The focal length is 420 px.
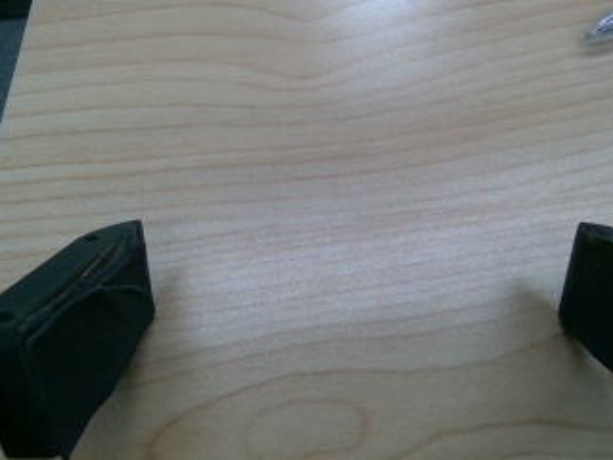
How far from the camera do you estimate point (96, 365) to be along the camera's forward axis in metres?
0.069

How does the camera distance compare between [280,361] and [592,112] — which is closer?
[280,361]

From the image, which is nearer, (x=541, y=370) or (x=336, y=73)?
(x=541, y=370)

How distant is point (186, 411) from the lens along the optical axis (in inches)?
3.48

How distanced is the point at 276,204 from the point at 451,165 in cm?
4.8

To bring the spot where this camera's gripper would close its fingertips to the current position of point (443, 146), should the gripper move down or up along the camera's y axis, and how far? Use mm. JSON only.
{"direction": "up", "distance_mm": 25}

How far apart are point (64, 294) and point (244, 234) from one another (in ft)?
0.156

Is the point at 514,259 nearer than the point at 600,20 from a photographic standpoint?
Yes

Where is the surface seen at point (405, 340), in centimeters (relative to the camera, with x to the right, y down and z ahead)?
(2.2, 2.5, 9.3)

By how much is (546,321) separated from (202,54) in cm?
12.1

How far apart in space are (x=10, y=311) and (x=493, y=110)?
12.2 cm

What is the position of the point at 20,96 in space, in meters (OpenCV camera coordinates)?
(-0.086, -0.040, 0.124)

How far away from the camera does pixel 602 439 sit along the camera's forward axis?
8.4 centimetres

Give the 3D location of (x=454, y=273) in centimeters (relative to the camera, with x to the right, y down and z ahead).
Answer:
(3.6, 1.0, 9.9)

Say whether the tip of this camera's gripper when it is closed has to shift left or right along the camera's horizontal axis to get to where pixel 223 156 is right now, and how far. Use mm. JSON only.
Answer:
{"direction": "left", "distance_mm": 34}

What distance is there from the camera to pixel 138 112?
0.121m

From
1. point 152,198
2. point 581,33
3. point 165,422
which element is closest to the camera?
point 165,422

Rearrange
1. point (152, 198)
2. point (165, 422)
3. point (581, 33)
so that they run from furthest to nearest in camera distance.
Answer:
point (581, 33) → point (152, 198) → point (165, 422)

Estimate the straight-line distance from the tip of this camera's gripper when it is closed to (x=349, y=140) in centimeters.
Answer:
2.7

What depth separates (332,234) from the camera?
0.104m

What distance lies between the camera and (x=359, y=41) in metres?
0.131

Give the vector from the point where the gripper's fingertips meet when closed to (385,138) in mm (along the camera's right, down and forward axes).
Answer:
(11, -27, 4)

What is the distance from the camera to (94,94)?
12.4 cm

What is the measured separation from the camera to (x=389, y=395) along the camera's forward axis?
8.9 centimetres

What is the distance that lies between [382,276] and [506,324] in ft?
0.098

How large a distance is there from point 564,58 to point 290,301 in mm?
112

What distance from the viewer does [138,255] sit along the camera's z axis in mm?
80
